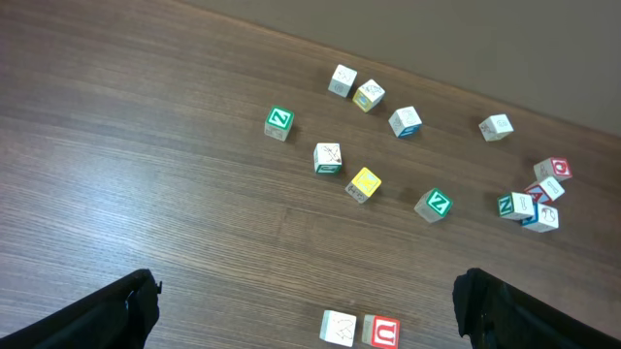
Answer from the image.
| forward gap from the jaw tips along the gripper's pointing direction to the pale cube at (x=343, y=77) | 40.3 cm |
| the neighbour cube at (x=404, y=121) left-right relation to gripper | right |
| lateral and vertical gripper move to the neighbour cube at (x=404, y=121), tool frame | right: 13.2 cm, down: 5.5 cm |
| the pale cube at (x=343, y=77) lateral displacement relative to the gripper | right: 4.8 cm |
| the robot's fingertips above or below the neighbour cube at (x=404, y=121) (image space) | below |
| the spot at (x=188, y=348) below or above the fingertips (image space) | below |
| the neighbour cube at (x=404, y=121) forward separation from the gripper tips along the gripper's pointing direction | 36.3 cm |
